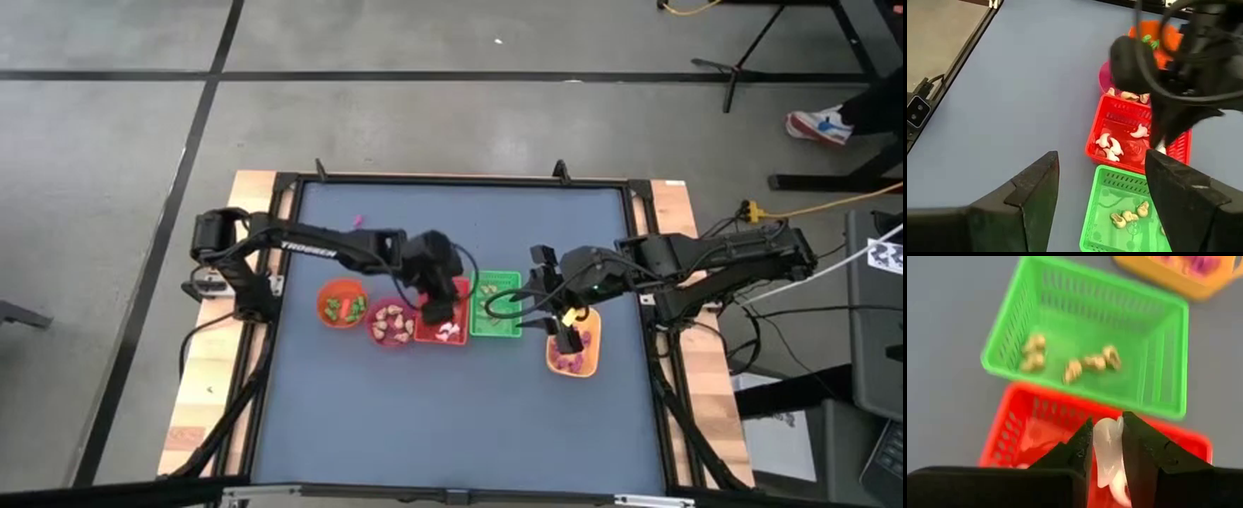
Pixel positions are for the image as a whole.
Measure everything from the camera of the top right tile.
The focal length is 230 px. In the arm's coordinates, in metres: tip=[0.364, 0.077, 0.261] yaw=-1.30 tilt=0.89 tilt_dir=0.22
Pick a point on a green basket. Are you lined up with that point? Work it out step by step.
Green basket: pixel (1103, 225)
Going straight down, the gripper lands at: (1078, 229)
Gap right in the image ≈ 0.038 m
Gap up in the image ≈ 0.005 m
Image right, in the arm's axes = (cos(yaw), sin(yaw)) = (cos(-1.30), sin(-1.30)) = (0.267, -0.964)
Image up, in the arm's axes = (-sin(yaw), cos(yaw)) = (0.964, 0.267)
Move = gap right × image right + gap up × image up = 0.038 × (0.267, -0.964) + 0.005 × (0.964, 0.267) = (0.015, -0.035) m
New position = tip + move = (0.364, 0.077) + (0.015, -0.035) = (0.379, 0.042) m
Distance to move = √(0.015² + (-0.035)²) = 0.038 m
Lined up (within 0.02 m)? 0.038 ≥ 0.02, so no
